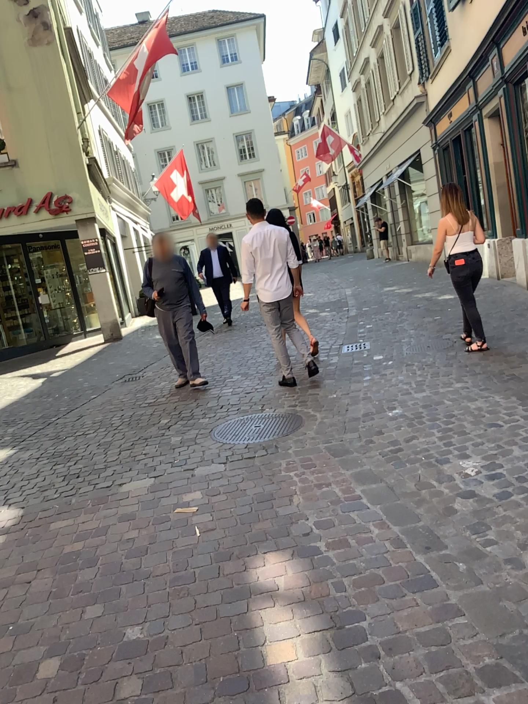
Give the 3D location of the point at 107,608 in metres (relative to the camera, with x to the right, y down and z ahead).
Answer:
(-0.64, 1.04, 2.39)

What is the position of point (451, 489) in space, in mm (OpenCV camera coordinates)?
(930, 698, 2949)

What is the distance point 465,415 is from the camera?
3.90 meters

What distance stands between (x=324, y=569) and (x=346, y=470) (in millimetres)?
1057

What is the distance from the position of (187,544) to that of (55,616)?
2.14 ft

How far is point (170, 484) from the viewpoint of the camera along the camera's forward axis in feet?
11.8

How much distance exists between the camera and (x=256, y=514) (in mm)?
3012

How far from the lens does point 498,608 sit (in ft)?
6.68

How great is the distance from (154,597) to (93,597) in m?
0.28

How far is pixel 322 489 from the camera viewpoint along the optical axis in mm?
3211

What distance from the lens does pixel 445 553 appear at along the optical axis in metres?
2.42

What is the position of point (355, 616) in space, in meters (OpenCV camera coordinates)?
(0.32, 0.95, 2.10)

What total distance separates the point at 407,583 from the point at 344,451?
151 centimetres

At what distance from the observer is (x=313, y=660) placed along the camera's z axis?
74.9 inches

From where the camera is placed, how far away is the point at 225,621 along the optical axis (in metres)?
2.17

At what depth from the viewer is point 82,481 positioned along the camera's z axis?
12.9 ft
